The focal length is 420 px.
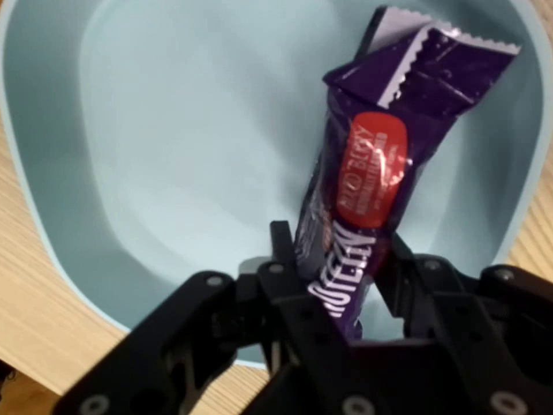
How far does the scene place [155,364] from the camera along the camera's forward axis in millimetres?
88

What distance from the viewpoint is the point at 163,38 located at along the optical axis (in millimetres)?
159

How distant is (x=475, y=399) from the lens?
7.3 cm

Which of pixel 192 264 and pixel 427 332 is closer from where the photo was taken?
pixel 427 332

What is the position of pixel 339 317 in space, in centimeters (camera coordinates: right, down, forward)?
(2.3, 4.0, 15.4)

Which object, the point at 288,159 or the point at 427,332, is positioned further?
the point at 288,159

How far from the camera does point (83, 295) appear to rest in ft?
0.64

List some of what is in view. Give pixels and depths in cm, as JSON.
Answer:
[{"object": "light blue tray", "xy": [180, 132], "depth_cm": 17.9}, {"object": "purple-wrapped bar", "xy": [370, 167], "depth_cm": 12.5}]

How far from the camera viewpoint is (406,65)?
115mm

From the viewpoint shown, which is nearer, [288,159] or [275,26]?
[275,26]

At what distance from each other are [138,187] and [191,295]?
100mm

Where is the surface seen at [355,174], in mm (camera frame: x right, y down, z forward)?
(23, -10, 128)

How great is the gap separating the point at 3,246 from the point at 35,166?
0.09 meters

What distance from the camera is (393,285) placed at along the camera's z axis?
0.460 feet

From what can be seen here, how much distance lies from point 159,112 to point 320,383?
13.6cm

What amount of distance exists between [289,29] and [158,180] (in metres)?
0.09

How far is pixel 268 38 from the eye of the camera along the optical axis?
0.15 m

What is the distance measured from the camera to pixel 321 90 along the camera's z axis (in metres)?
0.16
